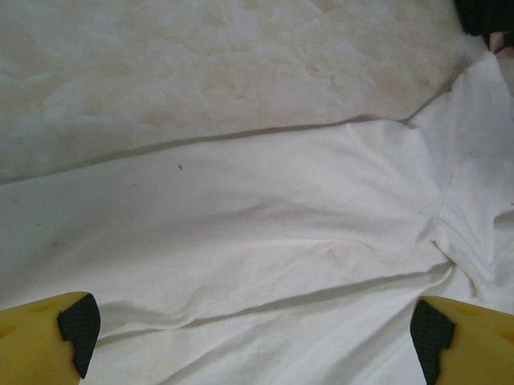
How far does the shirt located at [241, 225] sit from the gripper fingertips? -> 13 cm
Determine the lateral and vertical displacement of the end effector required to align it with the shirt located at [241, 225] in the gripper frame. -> left: 1 cm; down: 5 cm
